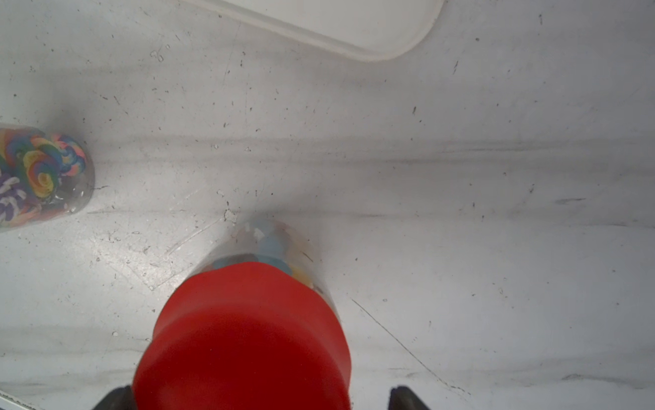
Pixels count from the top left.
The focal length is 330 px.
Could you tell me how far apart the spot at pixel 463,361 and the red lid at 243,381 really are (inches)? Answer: It comes to 8 inches.
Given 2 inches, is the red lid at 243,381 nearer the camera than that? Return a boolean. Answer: false
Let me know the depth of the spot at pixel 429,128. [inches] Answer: 9 inches from the camera.
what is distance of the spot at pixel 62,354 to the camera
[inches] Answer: Roughly 8 inches from the viewpoint.
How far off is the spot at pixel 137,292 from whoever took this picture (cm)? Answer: 21 centimetres or so.
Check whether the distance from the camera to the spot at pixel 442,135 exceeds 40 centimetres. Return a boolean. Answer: false
